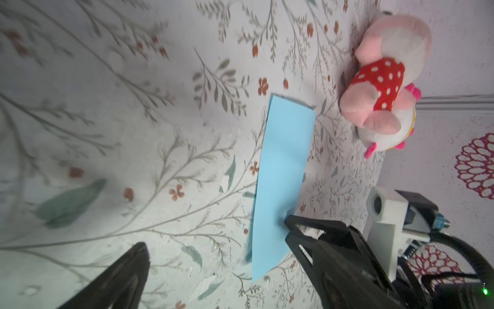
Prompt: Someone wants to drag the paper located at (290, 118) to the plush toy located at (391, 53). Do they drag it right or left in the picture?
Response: Right.

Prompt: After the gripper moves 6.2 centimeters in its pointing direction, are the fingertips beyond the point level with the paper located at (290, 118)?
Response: Nope.

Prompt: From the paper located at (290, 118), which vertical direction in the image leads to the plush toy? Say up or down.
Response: Up.

